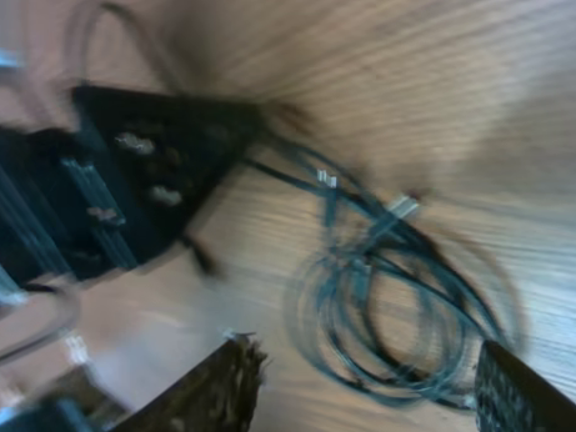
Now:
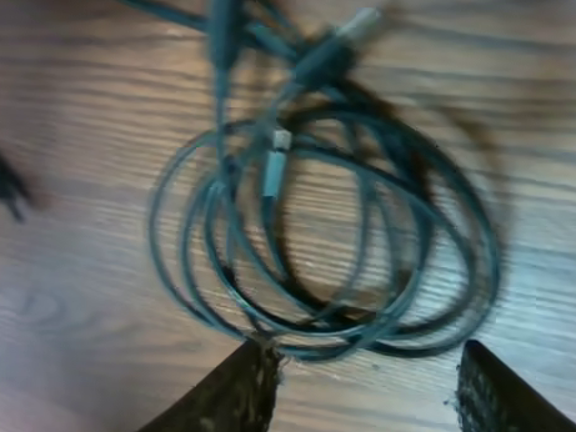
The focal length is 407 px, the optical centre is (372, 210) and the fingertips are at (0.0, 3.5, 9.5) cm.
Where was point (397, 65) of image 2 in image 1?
[439, 220]
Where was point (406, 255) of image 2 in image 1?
[451, 337]
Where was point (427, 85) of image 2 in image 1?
[459, 234]
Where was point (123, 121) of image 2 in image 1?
[273, 235]
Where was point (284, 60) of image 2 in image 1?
[367, 213]
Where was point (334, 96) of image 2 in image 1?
[398, 239]
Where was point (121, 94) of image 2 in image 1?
[273, 219]
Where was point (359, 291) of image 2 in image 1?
[422, 358]
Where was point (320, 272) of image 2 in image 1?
[396, 343]
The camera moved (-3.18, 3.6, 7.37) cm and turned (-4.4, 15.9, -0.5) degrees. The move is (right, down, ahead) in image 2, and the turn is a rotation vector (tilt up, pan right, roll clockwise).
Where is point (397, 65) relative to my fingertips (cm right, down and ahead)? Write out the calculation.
In image 1: (439, 220)
Lens distortion: small
Without the rotation = (439, 220) rotated by (4.4, -15.9, 0.5) degrees = (325, 189)
Parallax in y = 189 - 65 = 124 px
Pixels from centre = 189 - 210 = -21 px
Depth = (focal length · move down - pixels from centre · move ahead) / parallax = (407 · 3.6 - (-21) · 7.37) / 124 = (1465.2 - (-154.77)) / 124 = 1619.97 / 124 = 13.1 cm
Right of the camera = (x - centre x) · depth / focal length = (397 - 372) · 13.1 / 407 = 0.8 cm
Down from the camera = (y - centre y) · depth / focal length = (65 - 210) · 13.1 / 407 = -4.7 cm
Offset = (right, down, depth) - fingertips = (0.8, -4.7, 13.1) - (0.0, 3.5, 9.5) = (0.8, -8.2, 3.6) cm
Would the fingertips close on that exact spot? no
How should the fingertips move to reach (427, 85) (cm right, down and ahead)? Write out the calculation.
In image 1: (459, 234)
Lens distortion: small
Without the rotation = (459, 234) rotated by (4.4, -15.9, 0.5) degrees = (345, 203)
Parallax in y = 203 - 85 = 118 px
Pixels from centre = 203 - 210 = -7 px
Depth = (focal length · move down - pixels from centre · move ahead) / parallax = (407 · 3.6 - (-7) · 7.37) / 118 = (1465.2 - (-51.59)) / 118 = 1516.79 / 118 = 12.9 cm
Right of the camera = (x - centre x) · depth / focal length = (427 - 372) · 12.9 / 407 = 1.7 cm
Down from the camera = (y - centre y) · depth / focal length = (85 - 210) · 12.9 / 407 = -4.0 cm
Offset = (right, down, depth) - fingertips = (1.7, -4.0, 12.9) - (0.0, 3.5, 9.5) = (1.7, -7.5, 3.4) cm
Would the fingertips close on that exact spot? no
